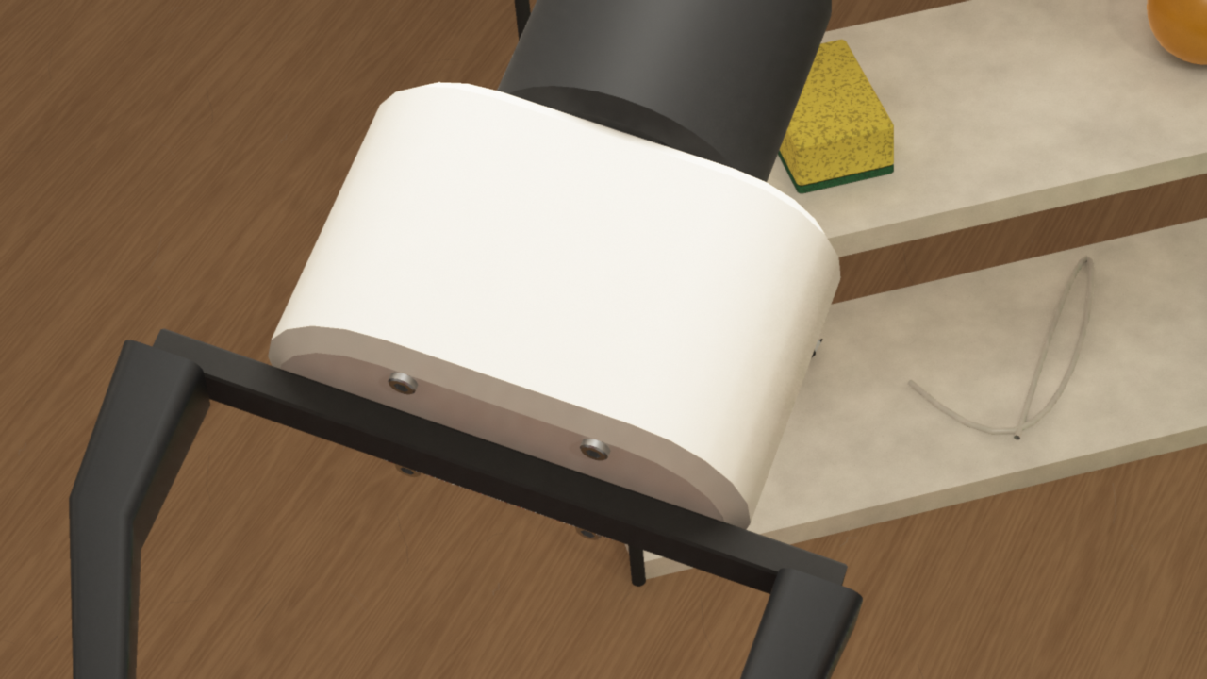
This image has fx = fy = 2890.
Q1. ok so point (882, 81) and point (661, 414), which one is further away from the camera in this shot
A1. point (882, 81)

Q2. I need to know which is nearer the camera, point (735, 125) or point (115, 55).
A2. point (735, 125)

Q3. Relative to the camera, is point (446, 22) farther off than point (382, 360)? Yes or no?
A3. yes

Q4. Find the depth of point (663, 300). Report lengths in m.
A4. 0.48 m

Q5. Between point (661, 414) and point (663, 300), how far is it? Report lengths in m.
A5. 0.02 m

